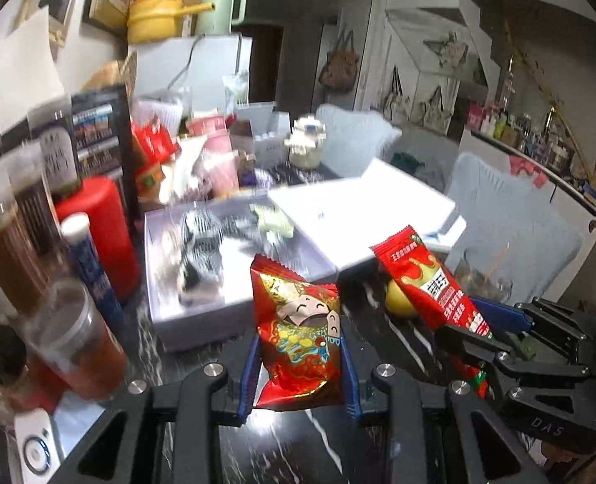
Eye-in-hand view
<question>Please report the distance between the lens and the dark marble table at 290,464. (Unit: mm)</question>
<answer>167 millimetres</answer>
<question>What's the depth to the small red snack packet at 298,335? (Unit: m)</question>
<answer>0.093 metres</answer>
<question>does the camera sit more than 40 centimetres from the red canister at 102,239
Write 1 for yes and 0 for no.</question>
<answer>0</answer>
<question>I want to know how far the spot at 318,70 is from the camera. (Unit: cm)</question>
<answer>264.8 centimetres</answer>
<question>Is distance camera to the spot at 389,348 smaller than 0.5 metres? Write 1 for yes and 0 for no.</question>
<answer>1</answer>
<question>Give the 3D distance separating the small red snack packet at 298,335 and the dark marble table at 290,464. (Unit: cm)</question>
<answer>18.1 centimetres</answer>
